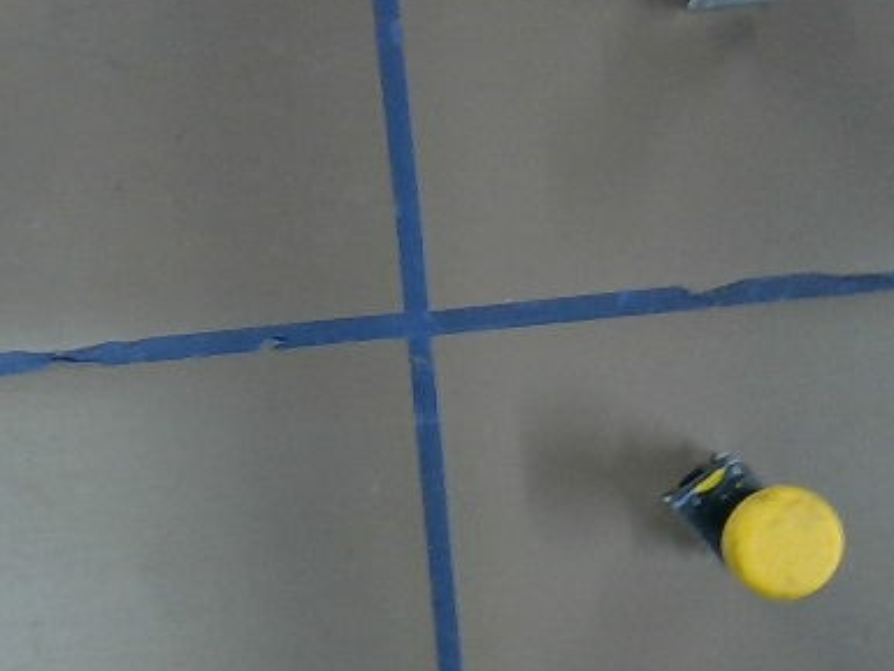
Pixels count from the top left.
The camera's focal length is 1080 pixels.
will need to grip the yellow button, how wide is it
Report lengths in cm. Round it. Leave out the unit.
4
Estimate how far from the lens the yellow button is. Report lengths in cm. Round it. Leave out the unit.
36
